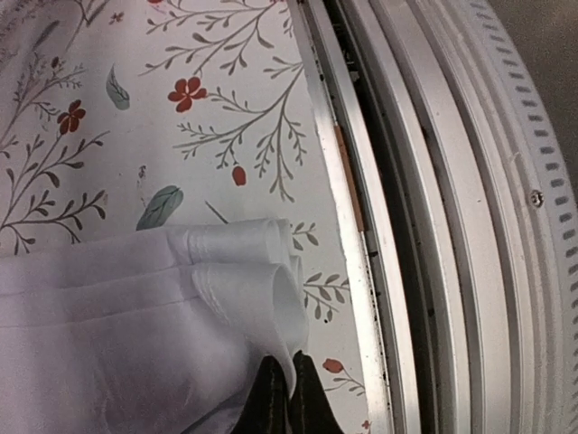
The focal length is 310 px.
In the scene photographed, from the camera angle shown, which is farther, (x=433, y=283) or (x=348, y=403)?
(x=433, y=283)

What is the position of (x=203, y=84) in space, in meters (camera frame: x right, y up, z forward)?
(-0.039, 0.060, 0.134)

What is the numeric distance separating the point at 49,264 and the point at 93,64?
107 millimetres

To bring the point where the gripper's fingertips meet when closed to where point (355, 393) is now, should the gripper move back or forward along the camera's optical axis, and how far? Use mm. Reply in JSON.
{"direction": "forward", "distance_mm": 19}

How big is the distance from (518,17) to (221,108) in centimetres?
26.3

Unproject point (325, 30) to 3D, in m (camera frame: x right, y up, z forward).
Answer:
(0.022, 0.103, 0.152)

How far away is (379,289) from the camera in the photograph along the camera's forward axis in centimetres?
15.0

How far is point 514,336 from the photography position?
122 millimetres

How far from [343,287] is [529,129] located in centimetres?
15.6

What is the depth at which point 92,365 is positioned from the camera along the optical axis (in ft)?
0.304

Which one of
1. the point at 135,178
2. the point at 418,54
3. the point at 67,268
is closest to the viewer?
the point at 67,268

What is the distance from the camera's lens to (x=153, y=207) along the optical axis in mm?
120

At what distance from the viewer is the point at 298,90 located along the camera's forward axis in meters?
0.137

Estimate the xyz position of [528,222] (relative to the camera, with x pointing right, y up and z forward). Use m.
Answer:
(0.133, -0.006, 0.133)

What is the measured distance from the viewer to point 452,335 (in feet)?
0.398

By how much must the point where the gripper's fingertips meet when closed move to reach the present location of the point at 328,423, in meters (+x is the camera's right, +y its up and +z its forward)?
(0.009, 0.005, -0.036)

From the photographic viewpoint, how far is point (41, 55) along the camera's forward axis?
0.131 meters

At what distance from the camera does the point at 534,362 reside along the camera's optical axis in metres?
0.119

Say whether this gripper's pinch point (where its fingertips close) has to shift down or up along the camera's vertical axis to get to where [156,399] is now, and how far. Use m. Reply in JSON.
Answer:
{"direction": "down", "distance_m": 0.017}

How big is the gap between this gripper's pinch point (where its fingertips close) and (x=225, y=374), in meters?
0.024

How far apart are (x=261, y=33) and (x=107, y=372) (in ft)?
0.564

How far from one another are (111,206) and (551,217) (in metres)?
0.234

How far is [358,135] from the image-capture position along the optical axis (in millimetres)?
154

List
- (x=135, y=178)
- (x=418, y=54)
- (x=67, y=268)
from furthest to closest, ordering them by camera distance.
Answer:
(x=418, y=54) > (x=135, y=178) > (x=67, y=268)

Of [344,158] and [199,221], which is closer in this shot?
[199,221]

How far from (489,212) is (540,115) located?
95 millimetres

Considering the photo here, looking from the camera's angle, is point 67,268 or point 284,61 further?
point 284,61
